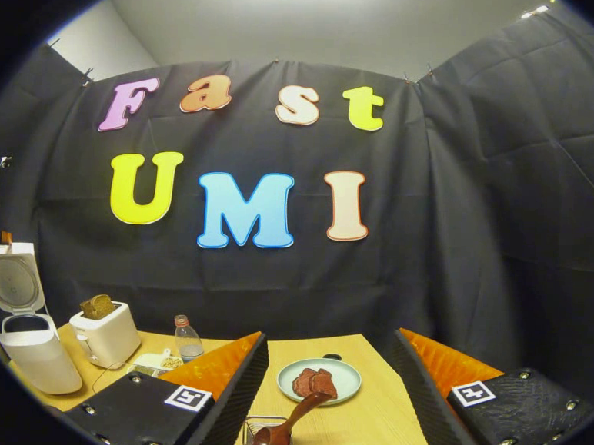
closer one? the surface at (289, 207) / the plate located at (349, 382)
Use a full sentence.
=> Between the surface at (289, 207) and the plate located at (349, 382), the one more in the foreground is the plate located at (349, 382).
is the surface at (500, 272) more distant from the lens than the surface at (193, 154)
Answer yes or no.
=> no
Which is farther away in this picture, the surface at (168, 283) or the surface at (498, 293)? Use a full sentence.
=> Of the surface at (168, 283) and the surface at (498, 293), the more distant from the viewpoint is the surface at (168, 283).
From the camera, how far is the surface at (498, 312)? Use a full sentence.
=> The distance between the lens and the surface at (498, 312) is 51 centimetres.
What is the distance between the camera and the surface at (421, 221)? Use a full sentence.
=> By my estimate, the surface at (421, 221) is 87 centimetres from the camera.
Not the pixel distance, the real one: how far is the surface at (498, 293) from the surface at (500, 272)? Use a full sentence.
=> The distance from the surface at (498, 293) to the surface at (500, 272) is 7 centimetres.
